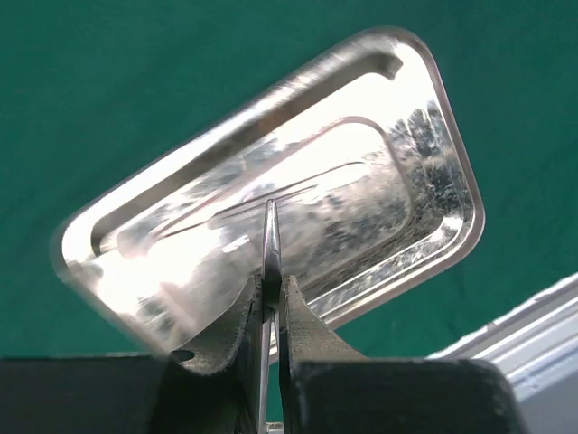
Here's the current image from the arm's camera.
What distance separates the surface at (231,34) from the camera in inches? Format: JSON
Answer: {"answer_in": 7.1}
How far away from the viewer does the surface at (20,255) sit in inches? Format: JSON
Answer: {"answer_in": 8.4}
Depth reading at the surface at (179,279) in inches? Format: JSON
Answer: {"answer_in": 9.3}
Please verify whether the lens is less than 5 in from the surface at (151,252). Format: JSON
Answer: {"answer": false}
Please estimate how far the surface at (20,255) lies from the surface at (179,279). I need it in inches. Format: JSON
Answer: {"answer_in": 3.8}
